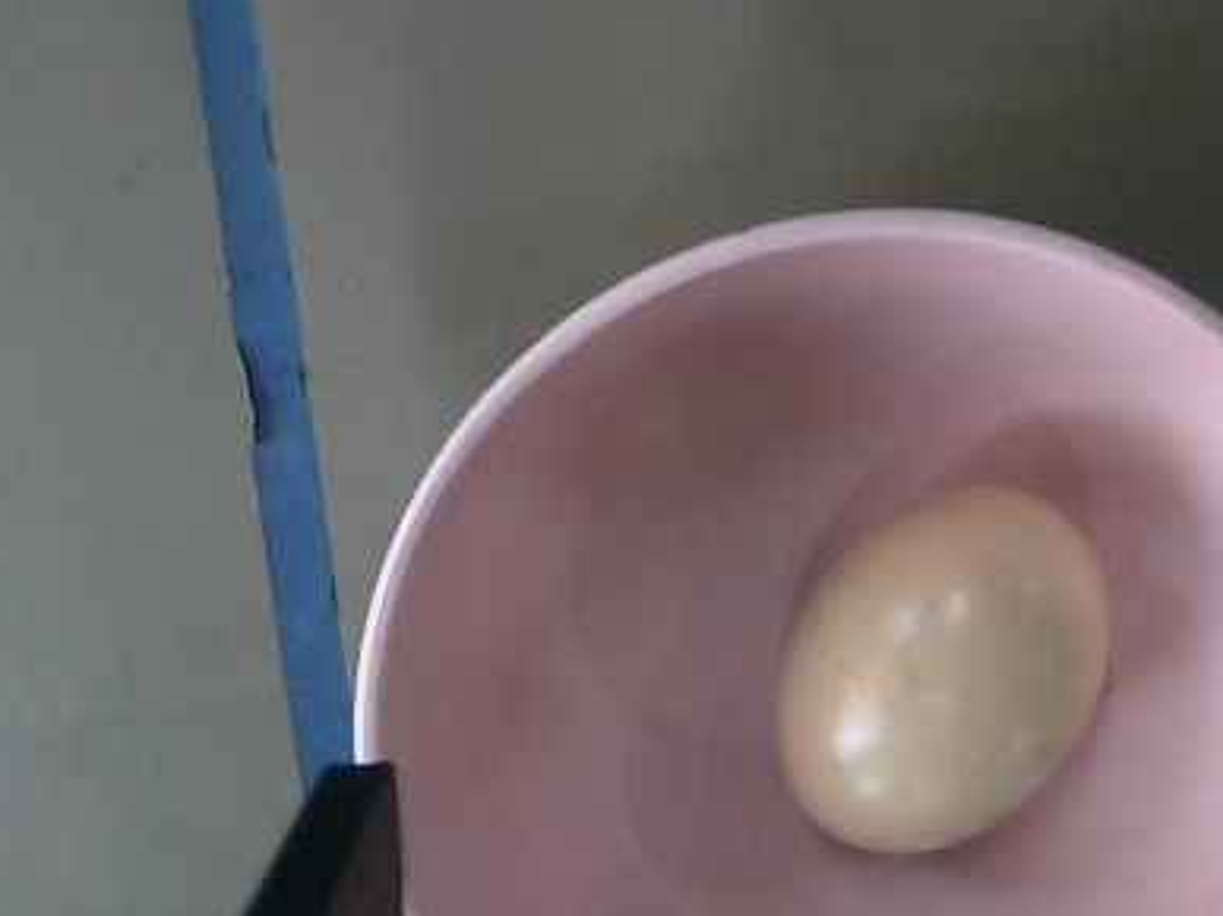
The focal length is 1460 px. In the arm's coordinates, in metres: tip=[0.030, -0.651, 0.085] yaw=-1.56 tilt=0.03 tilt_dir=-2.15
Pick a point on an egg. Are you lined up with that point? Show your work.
Egg: at (940, 680)
Going straight down, the gripper lands at: (769, 584)
Gap right in the picture ≈ 0.022 m
Gap up in the picture ≈ -0.006 m
Picture right, in the arm's axes = (cos(yaw), sin(yaw)) = (cos(-1.56), sin(-1.56)) = (0.011, -1.000)
Picture up, in the arm's axes = (-sin(yaw), cos(yaw)) = (1.000, 0.011)
Move = gap right * picture right + gap up * picture up = 0.022 * (0.011, -1.000) + (-0.006) * (1.000, 0.011) = (-0.006, -0.022) m
New position = tip + move = (0.030, -0.651) + (-0.006, -0.022) = (0.024, -0.673) m
Distance to move = sqrt((-0.006)^2 + (-0.022)^2) = 0.023 m
Lined up (within 0.02 m)? 0.023 >= 0.02, so no
